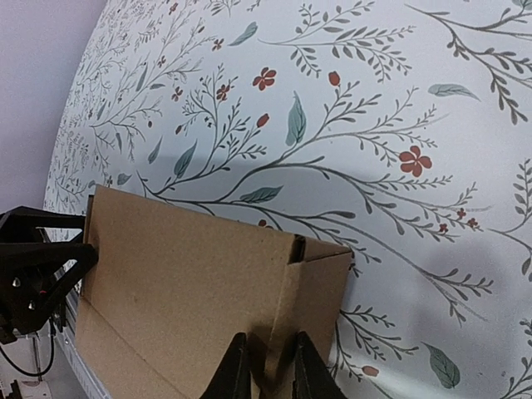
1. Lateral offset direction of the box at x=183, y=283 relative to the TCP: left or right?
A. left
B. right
A. left
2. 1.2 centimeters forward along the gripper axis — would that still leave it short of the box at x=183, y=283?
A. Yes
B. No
A. Yes
